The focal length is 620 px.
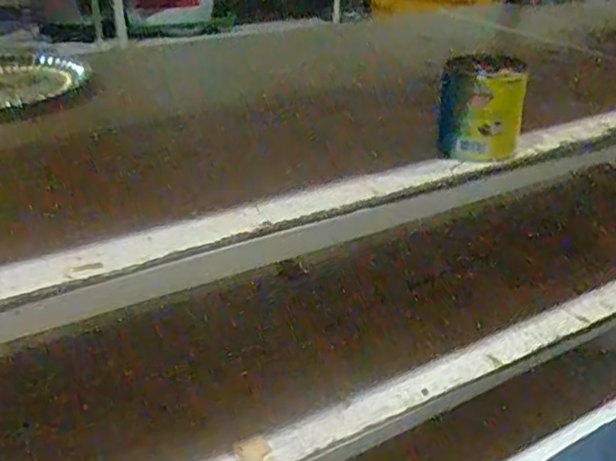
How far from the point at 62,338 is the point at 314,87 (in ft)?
2.411

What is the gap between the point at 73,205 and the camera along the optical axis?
0.478 metres

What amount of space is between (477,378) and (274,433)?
240mm

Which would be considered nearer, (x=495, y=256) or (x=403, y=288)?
(x=403, y=288)

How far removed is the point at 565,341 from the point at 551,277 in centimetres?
8.3

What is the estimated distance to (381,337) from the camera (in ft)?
1.983

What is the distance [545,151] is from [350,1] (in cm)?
224.5

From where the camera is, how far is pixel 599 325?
778mm

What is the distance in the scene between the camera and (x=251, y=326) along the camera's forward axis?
0.490 metres

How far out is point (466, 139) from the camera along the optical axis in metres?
0.554

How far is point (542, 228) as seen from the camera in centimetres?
65.8

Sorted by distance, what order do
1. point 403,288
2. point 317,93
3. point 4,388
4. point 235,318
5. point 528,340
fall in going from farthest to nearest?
point 317,93, point 528,340, point 403,288, point 235,318, point 4,388

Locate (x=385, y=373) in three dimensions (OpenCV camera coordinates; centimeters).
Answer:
(8.2, 15.2, 65.6)

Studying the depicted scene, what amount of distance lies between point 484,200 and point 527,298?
24.1 cm

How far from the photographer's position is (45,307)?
38.2cm

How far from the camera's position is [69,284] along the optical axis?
15.30 inches

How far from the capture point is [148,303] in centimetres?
41.9

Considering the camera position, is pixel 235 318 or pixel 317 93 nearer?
pixel 235 318

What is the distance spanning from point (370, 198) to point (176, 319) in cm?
17.9

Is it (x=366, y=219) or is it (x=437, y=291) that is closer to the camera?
(x=366, y=219)

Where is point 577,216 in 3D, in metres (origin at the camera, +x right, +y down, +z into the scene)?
(0.302, -0.015, 0.692)

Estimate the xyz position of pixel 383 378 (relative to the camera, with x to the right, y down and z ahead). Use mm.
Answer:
(80, 157, 656)

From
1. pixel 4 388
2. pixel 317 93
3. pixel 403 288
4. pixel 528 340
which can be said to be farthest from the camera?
pixel 317 93
